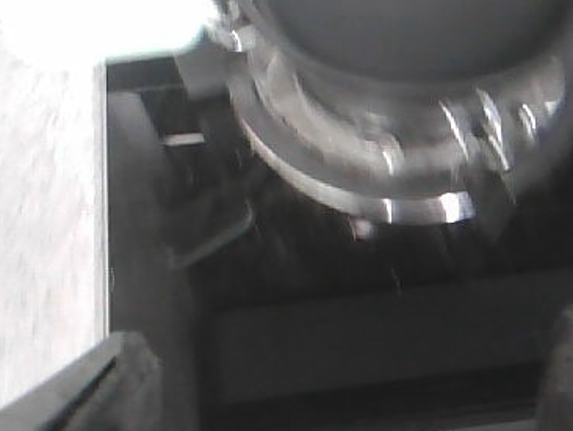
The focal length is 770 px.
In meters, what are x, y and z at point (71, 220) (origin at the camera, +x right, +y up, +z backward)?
(-0.098, -0.002, -0.366)

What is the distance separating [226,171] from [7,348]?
0.397 ft

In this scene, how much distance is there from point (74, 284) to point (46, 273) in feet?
0.046

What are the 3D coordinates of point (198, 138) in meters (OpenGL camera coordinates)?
(-0.042, 0.037, -0.377)

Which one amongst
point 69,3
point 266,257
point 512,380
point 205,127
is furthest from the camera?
point 205,127

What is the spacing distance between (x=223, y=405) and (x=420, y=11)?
18.1 cm

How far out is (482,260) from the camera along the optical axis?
337mm

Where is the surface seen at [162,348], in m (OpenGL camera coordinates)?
(-0.053, -0.057, -0.335)

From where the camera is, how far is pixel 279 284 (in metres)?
0.342

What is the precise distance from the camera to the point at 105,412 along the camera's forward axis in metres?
0.087

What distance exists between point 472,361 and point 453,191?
0.252 feet

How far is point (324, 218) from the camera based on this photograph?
13.89 inches

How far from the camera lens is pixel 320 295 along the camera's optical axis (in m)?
0.338

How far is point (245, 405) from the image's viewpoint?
0.322 m

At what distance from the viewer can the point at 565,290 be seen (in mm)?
327

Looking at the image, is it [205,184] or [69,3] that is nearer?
[69,3]

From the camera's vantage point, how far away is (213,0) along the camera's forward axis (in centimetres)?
29.1

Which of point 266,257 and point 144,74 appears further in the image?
point 144,74

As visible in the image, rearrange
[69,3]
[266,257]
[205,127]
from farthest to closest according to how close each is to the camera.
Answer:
[205,127]
[266,257]
[69,3]

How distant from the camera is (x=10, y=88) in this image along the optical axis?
0.399 metres

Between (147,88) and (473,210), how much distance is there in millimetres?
171

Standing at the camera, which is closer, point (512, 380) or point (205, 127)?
point (512, 380)
